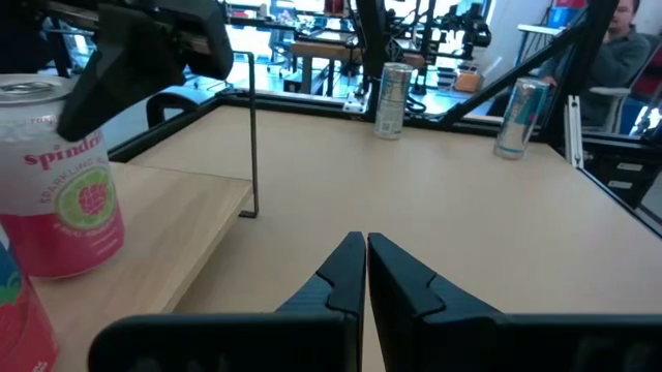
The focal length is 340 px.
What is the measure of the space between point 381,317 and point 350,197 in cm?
36.2

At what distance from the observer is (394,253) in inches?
3.44

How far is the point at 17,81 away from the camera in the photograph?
0.622 ft

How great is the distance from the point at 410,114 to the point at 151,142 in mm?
510

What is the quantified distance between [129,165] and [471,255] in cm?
38.8

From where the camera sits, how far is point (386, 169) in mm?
534

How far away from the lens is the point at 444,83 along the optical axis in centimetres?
427.2

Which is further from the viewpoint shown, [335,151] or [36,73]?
[335,151]

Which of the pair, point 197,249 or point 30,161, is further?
point 197,249

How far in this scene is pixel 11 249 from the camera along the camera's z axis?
145mm

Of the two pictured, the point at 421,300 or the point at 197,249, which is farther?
the point at 197,249

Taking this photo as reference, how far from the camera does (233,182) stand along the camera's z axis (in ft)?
1.174

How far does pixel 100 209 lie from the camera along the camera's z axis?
0.687ft

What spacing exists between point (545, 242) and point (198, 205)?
388 millimetres

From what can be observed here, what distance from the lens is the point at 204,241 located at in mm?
267

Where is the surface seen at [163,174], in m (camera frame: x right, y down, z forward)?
(-0.185, -0.018, 0.362)

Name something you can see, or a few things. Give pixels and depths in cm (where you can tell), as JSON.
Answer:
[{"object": "person", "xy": [621, 30]}, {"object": "plank", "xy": [177, 223], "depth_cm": 28.5}]

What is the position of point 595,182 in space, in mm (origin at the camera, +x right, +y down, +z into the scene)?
(435, -14, 552)
